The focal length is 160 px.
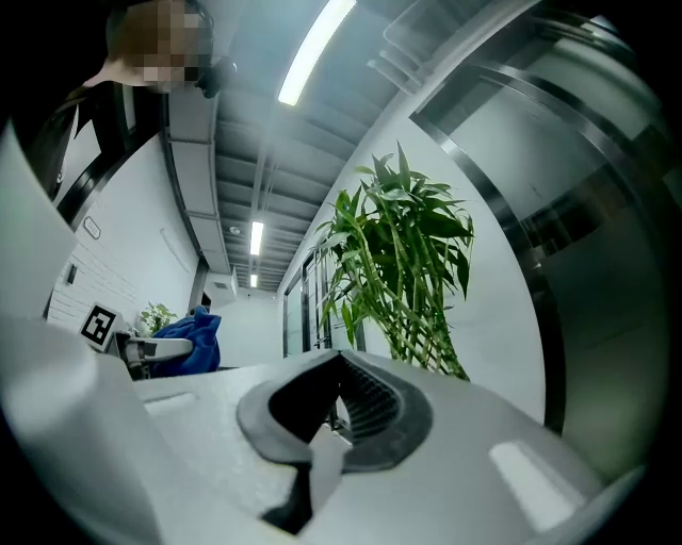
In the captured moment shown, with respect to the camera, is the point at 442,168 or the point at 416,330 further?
the point at 442,168

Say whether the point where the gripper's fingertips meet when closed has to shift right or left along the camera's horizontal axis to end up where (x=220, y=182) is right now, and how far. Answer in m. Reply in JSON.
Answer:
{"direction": "left", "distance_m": 1.937}

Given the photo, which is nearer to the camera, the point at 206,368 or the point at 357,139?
the point at 206,368

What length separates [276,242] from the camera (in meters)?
3.638

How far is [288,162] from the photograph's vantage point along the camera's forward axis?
1988 millimetres

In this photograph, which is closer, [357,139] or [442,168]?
[442,168]

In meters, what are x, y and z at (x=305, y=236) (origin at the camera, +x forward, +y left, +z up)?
(3.422, 0.791, 0.757)

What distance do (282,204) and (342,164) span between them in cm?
128.9

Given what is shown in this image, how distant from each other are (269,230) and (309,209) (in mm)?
1040

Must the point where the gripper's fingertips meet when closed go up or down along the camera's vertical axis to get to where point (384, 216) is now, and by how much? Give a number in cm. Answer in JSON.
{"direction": "up", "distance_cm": 24.6}

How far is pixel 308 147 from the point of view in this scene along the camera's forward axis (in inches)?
71.92

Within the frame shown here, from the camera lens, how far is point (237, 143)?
1.570 meters

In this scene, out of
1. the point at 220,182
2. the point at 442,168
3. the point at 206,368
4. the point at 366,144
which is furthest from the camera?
the point at 220,182

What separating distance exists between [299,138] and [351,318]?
2.260 metres

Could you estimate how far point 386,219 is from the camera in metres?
0.533

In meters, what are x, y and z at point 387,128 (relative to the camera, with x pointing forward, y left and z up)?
(1.307, -0.477, 1.490)

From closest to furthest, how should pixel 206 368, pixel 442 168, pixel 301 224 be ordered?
pixel 206 368, pixel 442 168, pixel 301 224

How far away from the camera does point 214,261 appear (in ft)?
11.491

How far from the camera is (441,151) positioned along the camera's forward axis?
0.791 meters

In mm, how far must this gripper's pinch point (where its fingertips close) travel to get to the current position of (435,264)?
500

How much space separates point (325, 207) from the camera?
2573 mm

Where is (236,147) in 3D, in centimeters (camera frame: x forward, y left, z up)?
(161.8, 142.8, 168.3)

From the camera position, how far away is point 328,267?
224.8cm

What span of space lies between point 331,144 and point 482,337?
2.493 m

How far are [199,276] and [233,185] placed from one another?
2.976m

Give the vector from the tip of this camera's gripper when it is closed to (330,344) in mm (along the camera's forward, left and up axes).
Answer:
(1814, 126, -871)

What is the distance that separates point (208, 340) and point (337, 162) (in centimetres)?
254.1
